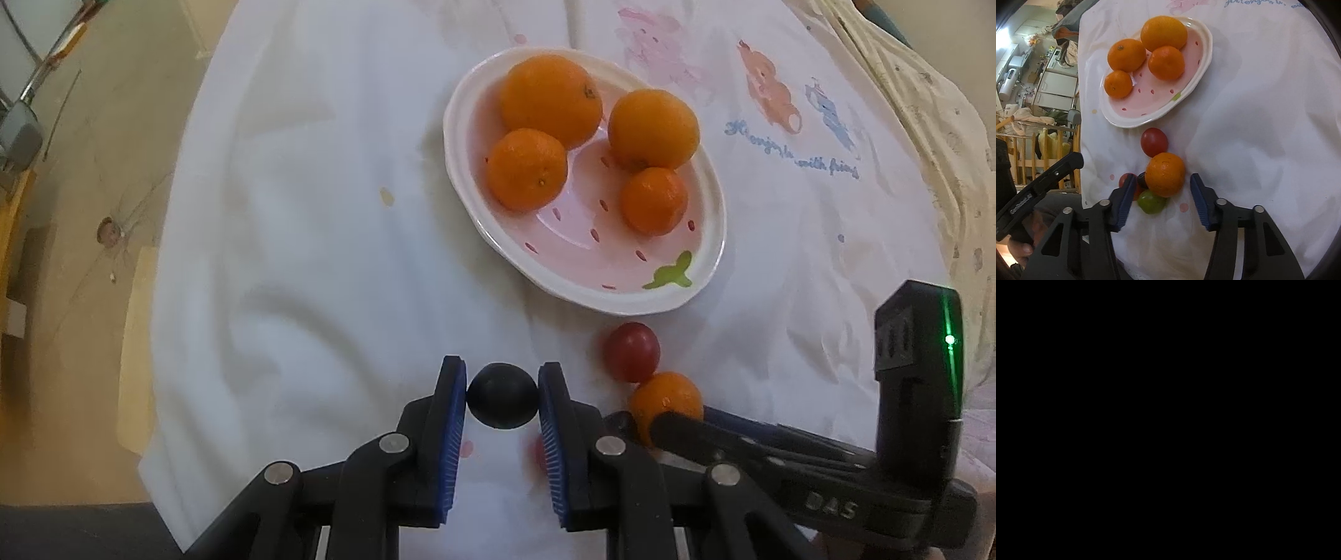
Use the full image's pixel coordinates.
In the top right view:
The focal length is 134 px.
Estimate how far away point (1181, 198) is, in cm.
13.0
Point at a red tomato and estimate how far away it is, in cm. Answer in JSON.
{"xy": [1154, 141], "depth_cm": 13.6}
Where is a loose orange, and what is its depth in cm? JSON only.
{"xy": [1165, 174], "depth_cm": 11.3}
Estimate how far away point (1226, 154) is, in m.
0.11
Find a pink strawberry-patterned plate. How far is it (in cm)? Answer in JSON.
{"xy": [1129, 124], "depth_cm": 15.2}
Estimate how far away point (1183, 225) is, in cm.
11.8
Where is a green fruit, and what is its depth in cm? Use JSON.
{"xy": [1151, 201], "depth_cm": 13.3}
